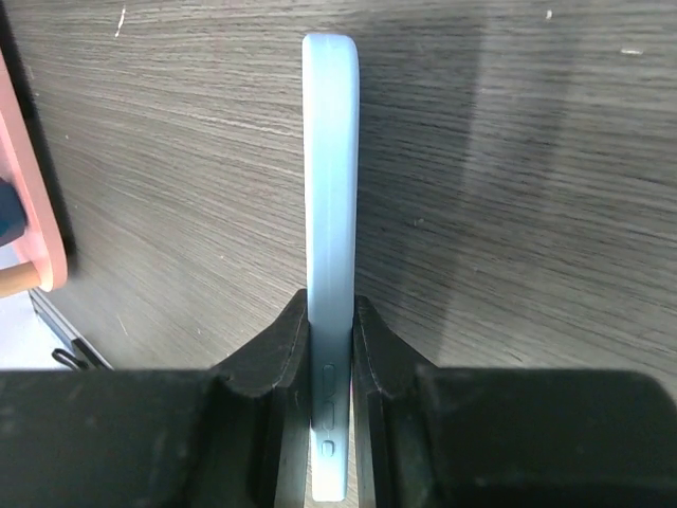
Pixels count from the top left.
**The spot at [396, 25] from the spot at [230, 204], distance in centimeters?**
Taking depth into account, the spot at [396, 25] and the spot at [230, 204] are 12.9 centimeters apart.

**How much distance separates the camera from the spot at [217, 22] in centimeters?**
In camera coordinates, the spot at [217, 22] has a depth of 18.4 centimeters.

**How much farther from the camera is the spot at [230, 204] than the spot at [396, 25] in centimeters?**
The spot at [230, 204] sits deeper in the scene than the spot at [396, 25], by 9.3 centimeters.

**Check whether the distance from the camera to the spot at [246, 378] is below 4.7 centimeters. (Y/N)**
N

**Given the spot at [329, 223] and the spot at [86, 306], return the one closer to the camera.**
Checking the spot at [329, 223] against the spot at [86, 306], the one with less depth is the spot at [329, 223].

**Range to the spot at [77, 342] in centimeters?**
As far as I can tell, the spot at [77, 342] is 56.2 centimeters from the camera.

**How long would a straight line from the spot at [329, 223] to the spot at [77, 342] be in centimeters?**
The straight-line distance between the spot at [329, 223] and the spot at [77, 342] is 60.3 centimeters.

